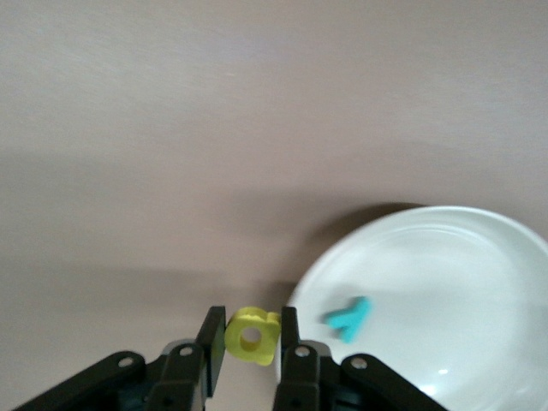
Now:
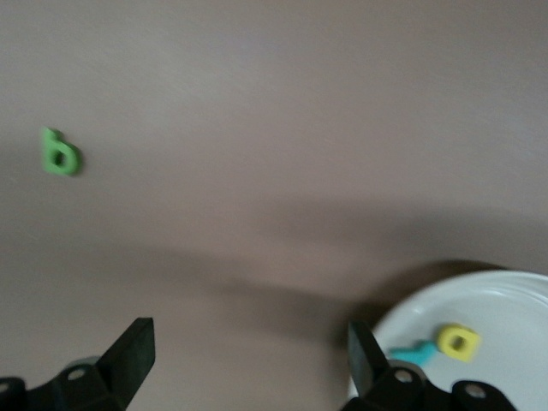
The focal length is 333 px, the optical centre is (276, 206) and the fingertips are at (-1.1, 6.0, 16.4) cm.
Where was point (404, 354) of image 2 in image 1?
[339, 318]
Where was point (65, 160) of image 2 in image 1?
out of view
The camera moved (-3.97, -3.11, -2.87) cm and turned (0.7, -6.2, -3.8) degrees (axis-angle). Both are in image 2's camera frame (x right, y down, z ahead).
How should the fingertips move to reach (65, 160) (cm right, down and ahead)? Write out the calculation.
In image 1: out of view, so can't triangulate
Estimated depth ≈ 24.8 cm
Right of the camera ≈ -15.9 cm
Down from the camera ≈ -3.5 cm
From the fingertips = (right, down, depth) - fingertips = (-15.9, -3.5, 24.8) - (-1.1, 6.0, 16.4) = (-14.8, -9.5, 8.4) cm
Between the fingers? no
